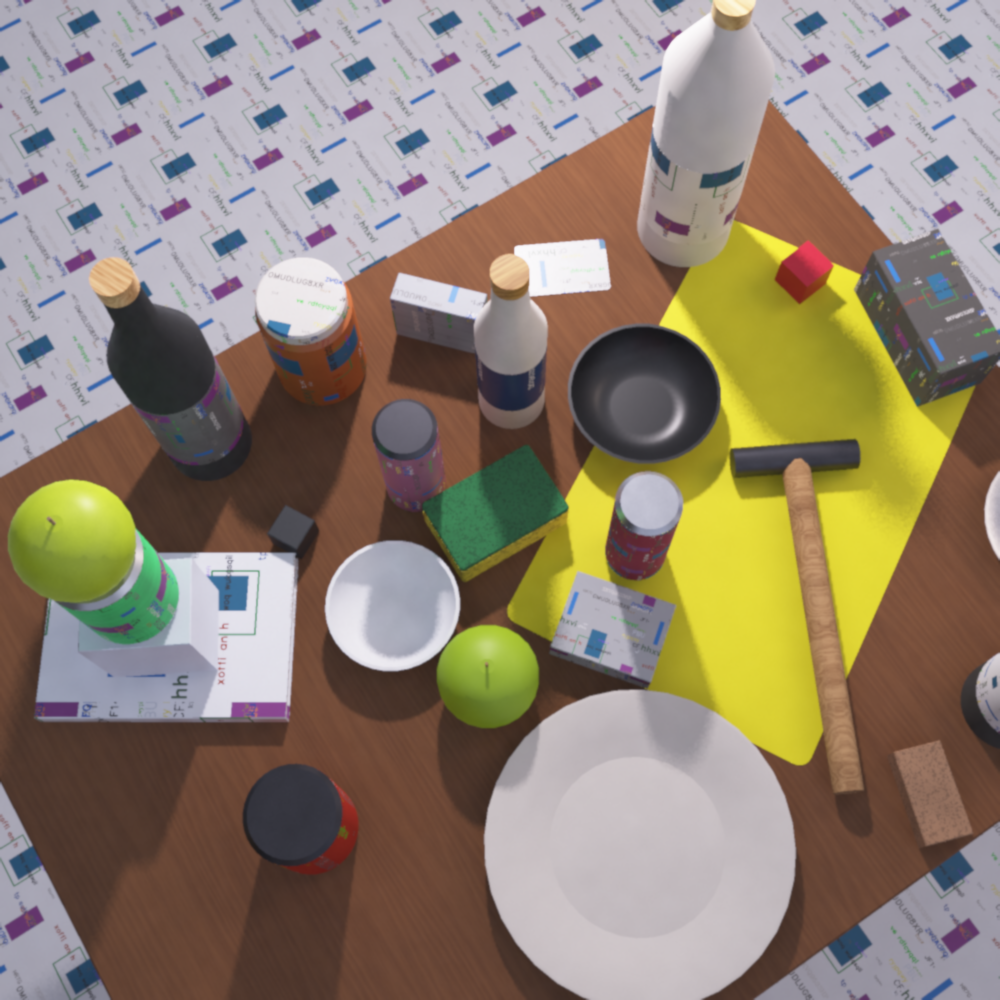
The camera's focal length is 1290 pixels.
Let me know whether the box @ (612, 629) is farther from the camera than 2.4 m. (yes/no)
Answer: no
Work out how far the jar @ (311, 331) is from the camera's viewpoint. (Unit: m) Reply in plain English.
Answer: Maybe 1.052 m.
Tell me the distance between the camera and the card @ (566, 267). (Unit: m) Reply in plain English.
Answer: Roughly 1.220 m.
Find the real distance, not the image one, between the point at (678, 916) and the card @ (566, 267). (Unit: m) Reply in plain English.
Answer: 0.590 m or so.
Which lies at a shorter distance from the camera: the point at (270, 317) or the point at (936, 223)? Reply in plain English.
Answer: It looks like the point at (270, 317) is nearer.
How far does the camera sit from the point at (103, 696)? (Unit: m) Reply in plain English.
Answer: Roughly 1.073 m from the viewpoint.
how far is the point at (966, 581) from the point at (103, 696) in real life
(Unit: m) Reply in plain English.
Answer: Best guess: 0.740 m.
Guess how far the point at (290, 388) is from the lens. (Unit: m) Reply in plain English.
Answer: The camera is 1.155 m from the point at (290, 388).
